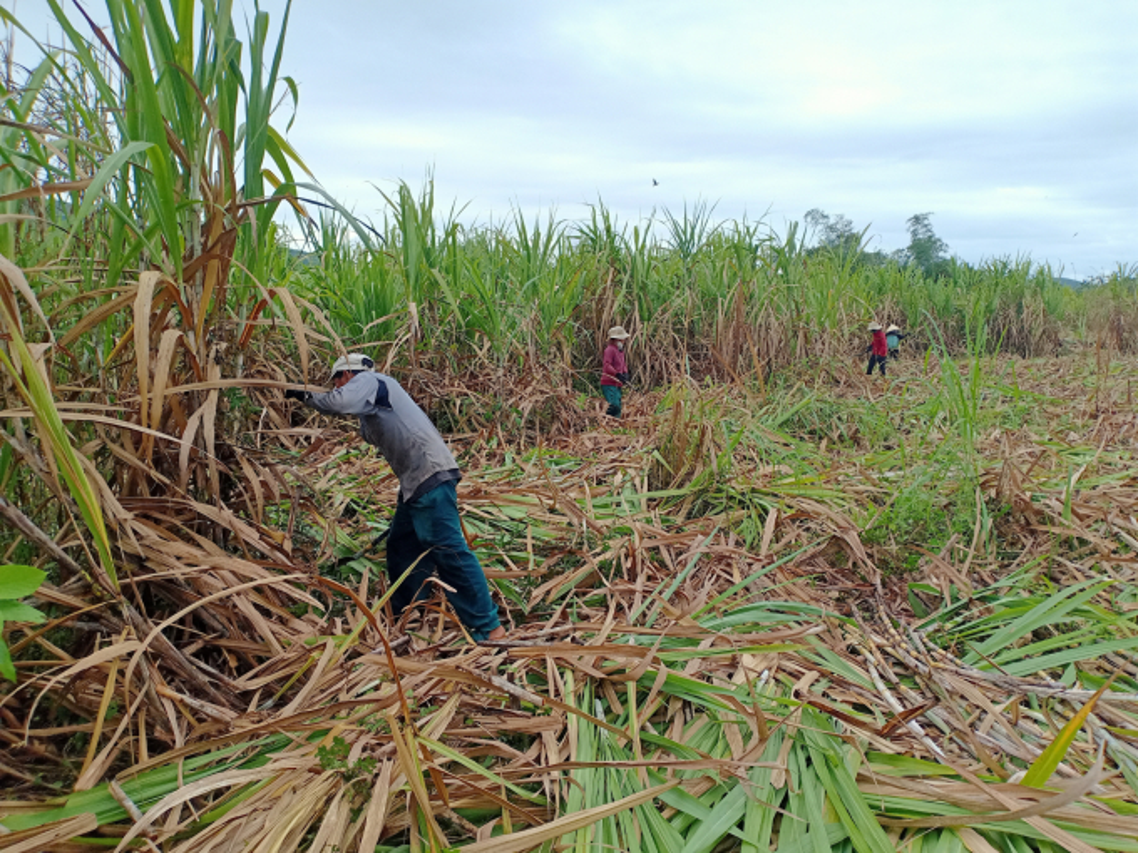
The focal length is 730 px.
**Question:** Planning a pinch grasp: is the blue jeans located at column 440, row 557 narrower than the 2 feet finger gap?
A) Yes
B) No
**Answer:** A) Yes

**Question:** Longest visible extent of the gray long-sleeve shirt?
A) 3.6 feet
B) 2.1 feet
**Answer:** B) 2.1 feet

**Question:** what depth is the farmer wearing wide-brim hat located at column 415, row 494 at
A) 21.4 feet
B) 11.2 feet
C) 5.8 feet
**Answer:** B) 11.2 feet

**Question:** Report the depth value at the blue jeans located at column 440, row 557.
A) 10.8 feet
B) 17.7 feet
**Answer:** A) 10.8 feet

